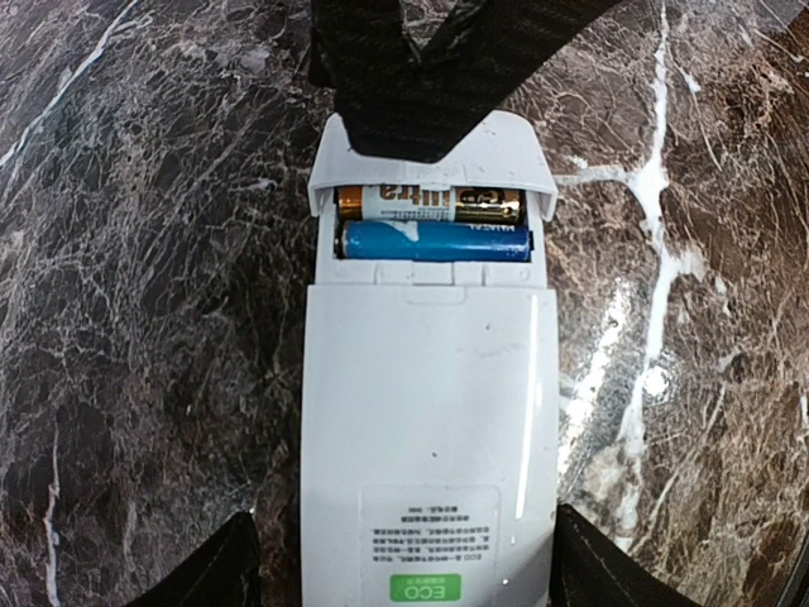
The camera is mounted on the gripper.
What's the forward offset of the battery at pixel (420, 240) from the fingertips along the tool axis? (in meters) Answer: Around 0.029 m
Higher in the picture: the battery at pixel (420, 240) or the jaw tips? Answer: The battery at pixel (420, 240)
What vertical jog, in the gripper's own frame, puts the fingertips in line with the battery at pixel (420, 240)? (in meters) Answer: Up by 0.062 m
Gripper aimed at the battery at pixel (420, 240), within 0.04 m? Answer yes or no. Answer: No
